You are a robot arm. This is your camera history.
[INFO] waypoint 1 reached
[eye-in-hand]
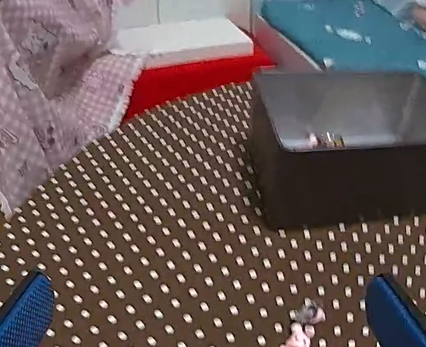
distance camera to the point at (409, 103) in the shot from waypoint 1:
30 centimetres.
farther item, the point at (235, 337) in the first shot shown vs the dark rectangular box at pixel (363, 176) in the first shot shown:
The dark rectangular box at pixel (363, 176) in the first shot shown.
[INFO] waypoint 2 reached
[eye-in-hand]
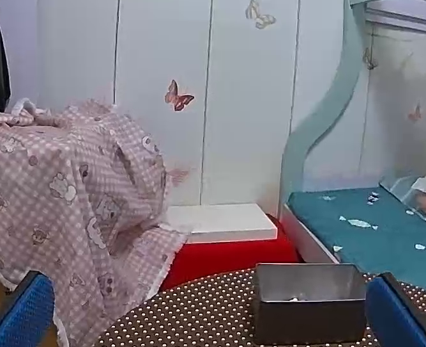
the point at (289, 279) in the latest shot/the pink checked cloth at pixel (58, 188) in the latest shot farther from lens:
The pink checked cloth at pixel (58, 188) in the latest shot.
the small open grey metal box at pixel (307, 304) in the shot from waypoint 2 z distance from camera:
43 centimetres.
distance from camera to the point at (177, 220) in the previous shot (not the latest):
26 centimetres.
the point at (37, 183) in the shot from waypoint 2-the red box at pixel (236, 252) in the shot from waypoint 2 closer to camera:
The point at (37, 183) in the shot from waypoint 2.
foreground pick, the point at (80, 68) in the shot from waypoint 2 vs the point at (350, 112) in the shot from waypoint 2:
The point at (80, 68) in the shot from waypoint 2.
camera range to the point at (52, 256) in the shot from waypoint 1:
23 centimetres.
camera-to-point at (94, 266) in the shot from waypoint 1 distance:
23 centimetres.
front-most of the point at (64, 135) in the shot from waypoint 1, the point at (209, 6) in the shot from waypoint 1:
The point at (64, 135) in the shot from waypoint 1.
